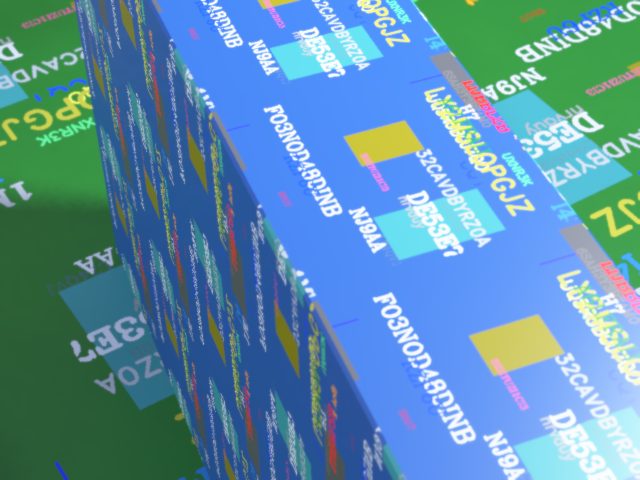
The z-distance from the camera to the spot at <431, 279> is 28.3cm.
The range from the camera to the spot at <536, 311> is 27.6cm.
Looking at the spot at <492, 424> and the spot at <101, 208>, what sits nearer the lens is the spot at <492, 424>.
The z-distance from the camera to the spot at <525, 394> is 26.1cm.
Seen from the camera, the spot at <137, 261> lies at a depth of 52.0cm.
